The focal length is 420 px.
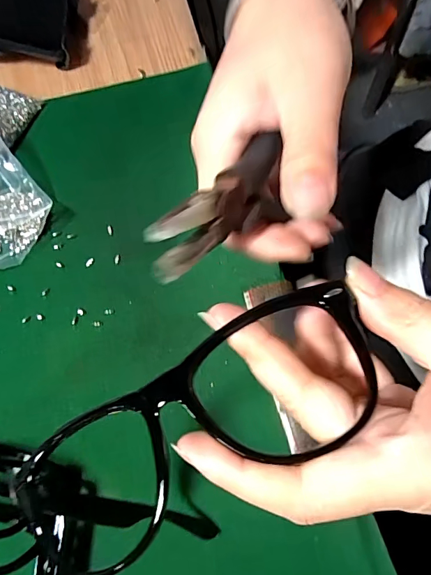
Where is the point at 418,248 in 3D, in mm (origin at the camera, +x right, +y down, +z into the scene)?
(148, -26, 334)

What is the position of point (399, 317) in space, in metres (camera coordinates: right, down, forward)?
(0.060, 0.011, 0.146)

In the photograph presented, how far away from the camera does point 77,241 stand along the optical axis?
1.025ft

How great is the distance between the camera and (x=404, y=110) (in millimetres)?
1374

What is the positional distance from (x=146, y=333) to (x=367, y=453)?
0.196 m

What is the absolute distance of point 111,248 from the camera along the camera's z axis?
1.025ft

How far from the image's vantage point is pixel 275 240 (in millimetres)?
175

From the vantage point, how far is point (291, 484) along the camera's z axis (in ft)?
0.399

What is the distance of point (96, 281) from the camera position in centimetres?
30.4

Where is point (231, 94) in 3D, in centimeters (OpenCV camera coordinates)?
(0.4, -7.3, 17.0)

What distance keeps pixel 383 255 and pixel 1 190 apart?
299 mm

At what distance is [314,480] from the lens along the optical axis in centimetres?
12.1

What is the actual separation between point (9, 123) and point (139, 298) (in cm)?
17.4

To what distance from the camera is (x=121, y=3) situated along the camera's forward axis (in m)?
0.387

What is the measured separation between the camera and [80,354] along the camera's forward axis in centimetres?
28.7

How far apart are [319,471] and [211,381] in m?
0.169
